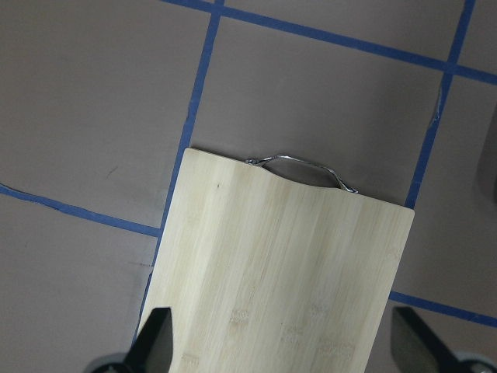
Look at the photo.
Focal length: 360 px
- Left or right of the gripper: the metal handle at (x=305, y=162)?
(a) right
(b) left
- a
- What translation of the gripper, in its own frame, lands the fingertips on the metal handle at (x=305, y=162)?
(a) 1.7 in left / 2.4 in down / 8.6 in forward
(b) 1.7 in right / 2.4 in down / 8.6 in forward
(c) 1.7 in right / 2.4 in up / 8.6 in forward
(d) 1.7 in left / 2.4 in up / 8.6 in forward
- c
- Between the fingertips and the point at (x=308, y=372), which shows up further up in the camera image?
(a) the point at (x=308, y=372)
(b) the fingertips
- b
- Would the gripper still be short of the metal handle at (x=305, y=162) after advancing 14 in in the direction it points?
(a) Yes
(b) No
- b
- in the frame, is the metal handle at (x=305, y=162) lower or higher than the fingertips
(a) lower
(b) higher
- b
